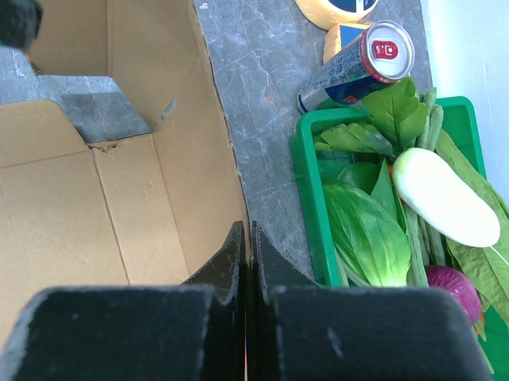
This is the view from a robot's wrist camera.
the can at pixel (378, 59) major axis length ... 13 cm.
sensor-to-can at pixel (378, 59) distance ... 26 cm.
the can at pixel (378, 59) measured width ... 5 cm.
